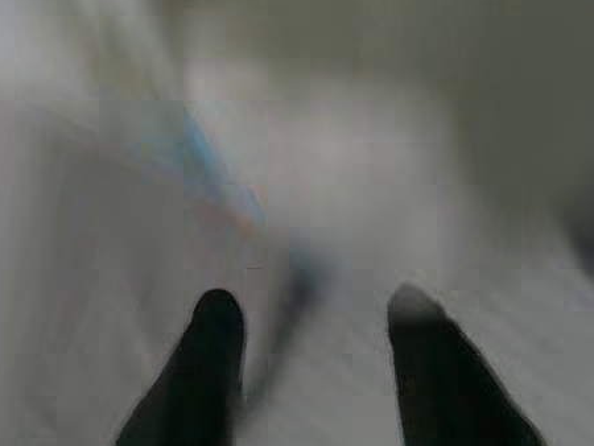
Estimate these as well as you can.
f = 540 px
Measured from the camera, the closer of the spot at pixel (238, 371) and the spot at pixel (528, 321) is the spot at pixel (238, 371).
Going straight from the spot at pixel (238, 371) to the spot at pixel (588, 403) covers eighteen inches.
Judging by eye, the spot at pixel (457, 380) is three inches from the camera.
The camera sees the spot at pixel (438, 335) at a depth of three inches.
As for the spot at pixel (588, 403) and the spot at pixel (461, 375), the farther away is the spot at pixel (588, 403).
